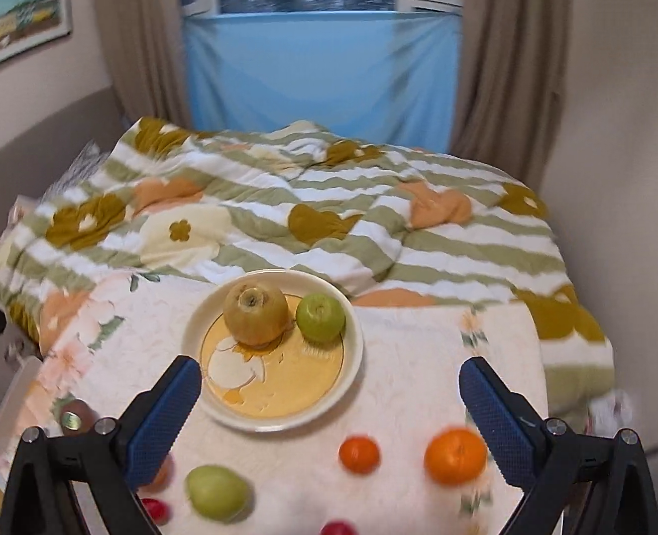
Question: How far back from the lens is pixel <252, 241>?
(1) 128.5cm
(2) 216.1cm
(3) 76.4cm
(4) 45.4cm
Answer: 3

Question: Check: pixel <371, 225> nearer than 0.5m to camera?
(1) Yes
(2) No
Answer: 2

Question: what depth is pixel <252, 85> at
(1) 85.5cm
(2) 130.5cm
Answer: 2

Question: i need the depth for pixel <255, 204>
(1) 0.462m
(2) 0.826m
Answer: 2

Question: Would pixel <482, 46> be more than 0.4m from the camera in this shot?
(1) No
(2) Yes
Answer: 2

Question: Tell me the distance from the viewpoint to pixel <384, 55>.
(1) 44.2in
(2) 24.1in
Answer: 1

